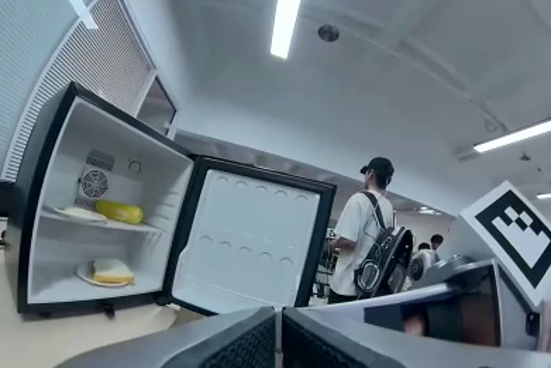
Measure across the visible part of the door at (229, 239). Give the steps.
Real size ≈ 40.5 cm
Edges: (177, 228), (317, 260)
Size in the image = √((317 - 177)² + (260 - 228)²) = 144 px
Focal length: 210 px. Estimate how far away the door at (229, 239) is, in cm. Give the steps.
Depth = focal length · real size / size in the image = 210 · 40.5 / 144 = 59.1 cm
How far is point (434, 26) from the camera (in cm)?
182.8
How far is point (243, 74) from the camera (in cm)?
315.5
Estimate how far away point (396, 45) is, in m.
2.308
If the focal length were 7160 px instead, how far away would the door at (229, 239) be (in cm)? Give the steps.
Depth = focal length · real size / size in the image = 7160 · 40.5 / 144 = 2013.8 cm
